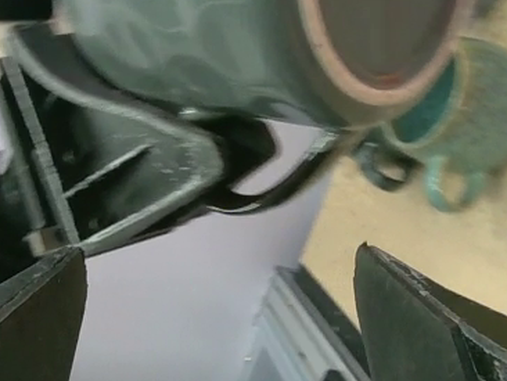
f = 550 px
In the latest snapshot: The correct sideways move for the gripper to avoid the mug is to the left.
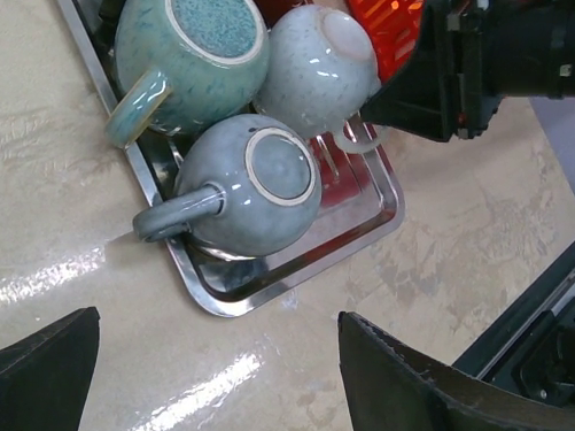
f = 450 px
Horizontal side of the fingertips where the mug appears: left
